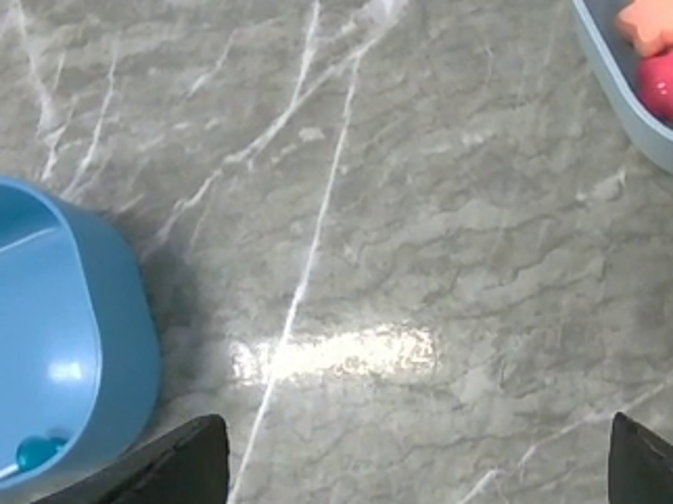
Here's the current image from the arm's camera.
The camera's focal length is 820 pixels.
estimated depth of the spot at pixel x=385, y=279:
282 millimetres
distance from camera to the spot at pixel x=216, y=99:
317 millimetres
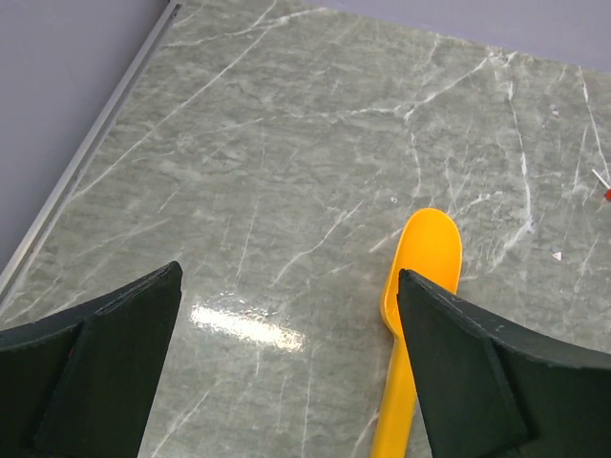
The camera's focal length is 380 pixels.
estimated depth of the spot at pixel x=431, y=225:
330 millimetres
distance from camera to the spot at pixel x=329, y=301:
353 millimetres
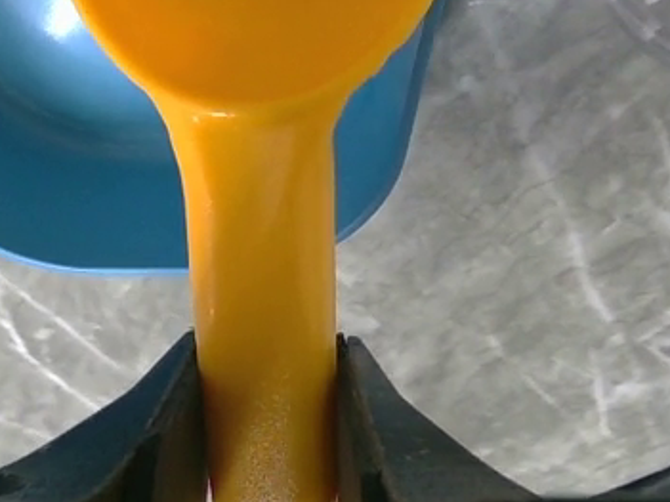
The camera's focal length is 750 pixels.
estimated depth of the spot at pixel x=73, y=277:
250 millimetres
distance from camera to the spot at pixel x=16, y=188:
174 millimetres
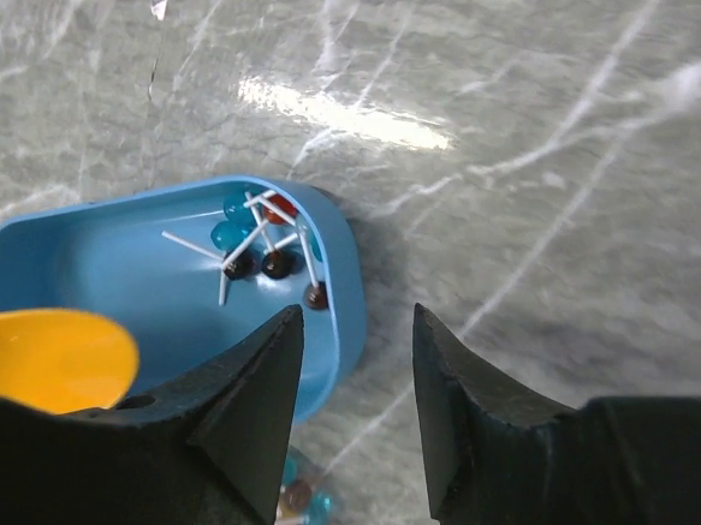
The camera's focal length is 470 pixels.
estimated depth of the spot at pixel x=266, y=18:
214 millimetres
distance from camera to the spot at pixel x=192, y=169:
238 millimetres
